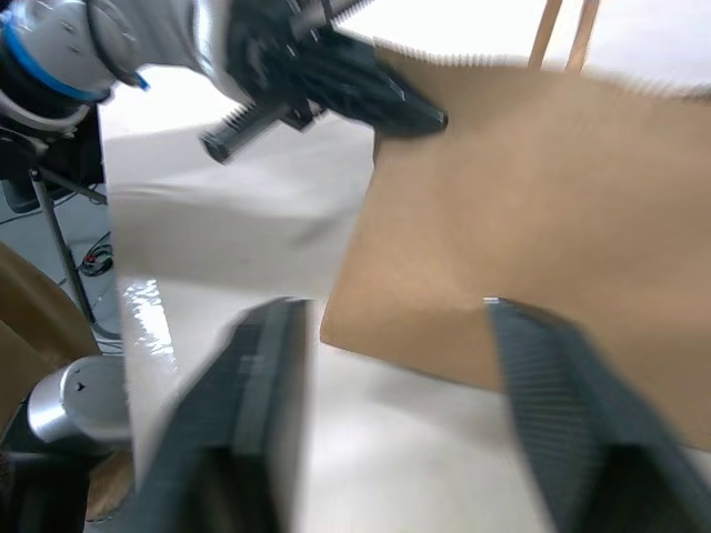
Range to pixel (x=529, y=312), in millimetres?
The depth is 88 millimetres.

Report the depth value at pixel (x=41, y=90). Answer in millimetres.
I'd say 260 millimetres.

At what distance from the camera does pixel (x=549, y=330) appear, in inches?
Looks like 3.0 inches.

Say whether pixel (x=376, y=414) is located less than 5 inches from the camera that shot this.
no

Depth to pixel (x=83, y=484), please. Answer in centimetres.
It's about 35.5 centimetres away.

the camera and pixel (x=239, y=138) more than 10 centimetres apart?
yes

